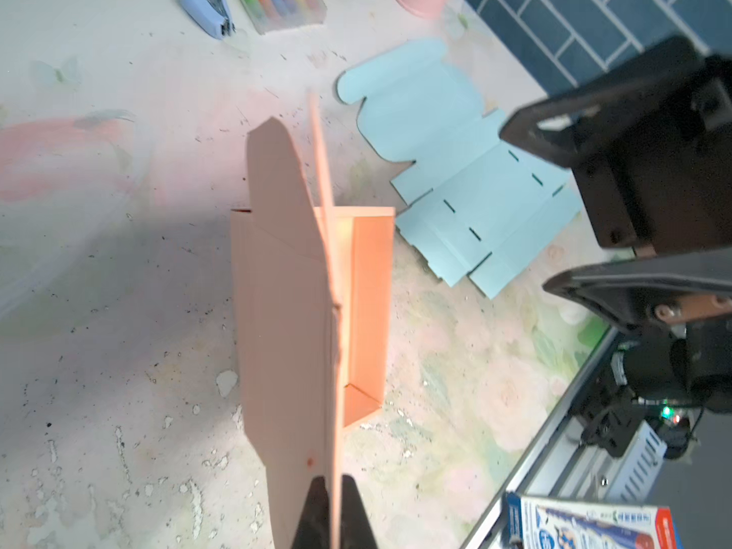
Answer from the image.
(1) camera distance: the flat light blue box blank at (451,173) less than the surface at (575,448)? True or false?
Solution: false
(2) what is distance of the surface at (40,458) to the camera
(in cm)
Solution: Approximately 22.9 cm.
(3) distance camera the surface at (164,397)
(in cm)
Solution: Somewhere near 27.2 cm.
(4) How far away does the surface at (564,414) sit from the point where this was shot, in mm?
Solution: I'd estimate 408 mm.
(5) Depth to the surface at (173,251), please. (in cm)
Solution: About 31.5 cm from the camera.
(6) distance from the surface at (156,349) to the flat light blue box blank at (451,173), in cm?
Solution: Looks like 39.7 cm.
